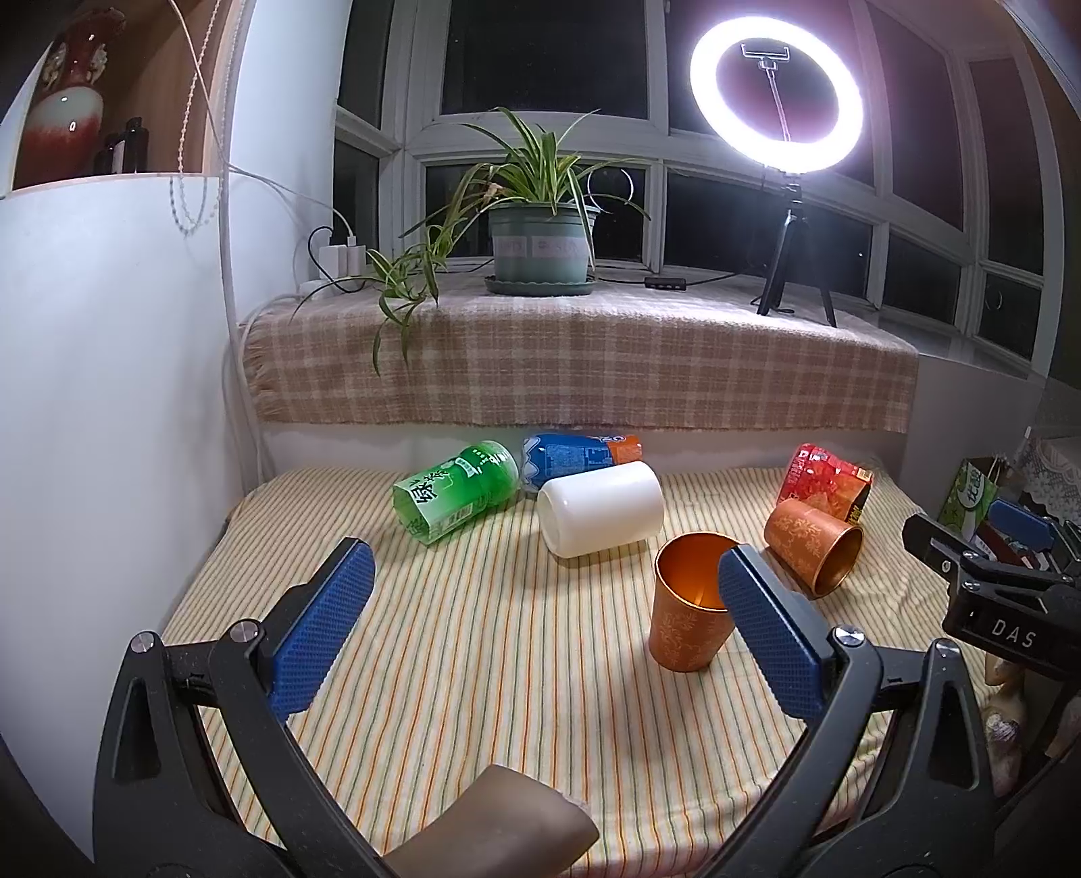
If a tool must reach the copper cup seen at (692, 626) from the side facing the green bottle seen at (433, 501), is that left or right, from the camera's view?
left
Sorting objects by depth in ascending order, with depth measured from the camera, which comes first, the green bottle seen at (433, 501) or the copper cup?
the copper cup
With left and right reversed by mistake, which of the copper cup or the green bottle seen at (433, 501) would be picked as 'the one on the right'?
the green bottle
To get the green bottle seen at (433, 501) sharp after focusing on the copper cup, would the focus have to move closer in?
no
